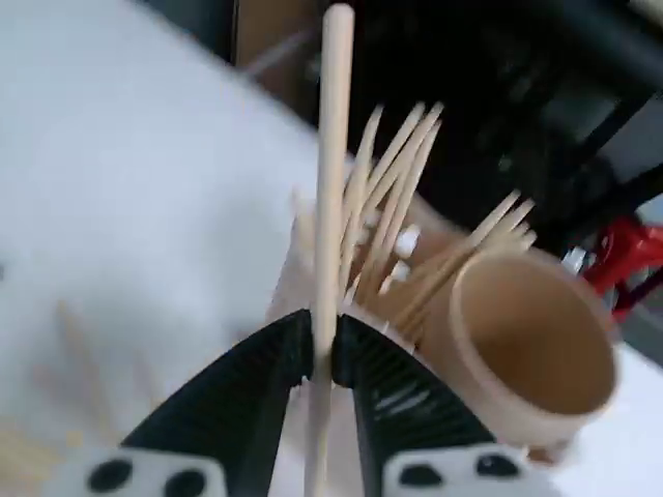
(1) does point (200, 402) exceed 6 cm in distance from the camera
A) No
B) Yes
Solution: B) Yes
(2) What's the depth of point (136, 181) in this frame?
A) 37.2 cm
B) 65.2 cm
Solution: A) 37.2 cm
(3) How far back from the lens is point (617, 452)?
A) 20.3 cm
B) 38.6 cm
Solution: B) 38.6 cm
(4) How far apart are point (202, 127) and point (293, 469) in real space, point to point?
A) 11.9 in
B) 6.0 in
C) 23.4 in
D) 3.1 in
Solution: A) 11.9 in
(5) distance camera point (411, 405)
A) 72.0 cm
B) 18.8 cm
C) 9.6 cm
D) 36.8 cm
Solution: C) 9.6 cm
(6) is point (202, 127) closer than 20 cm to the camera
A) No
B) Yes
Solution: A) No
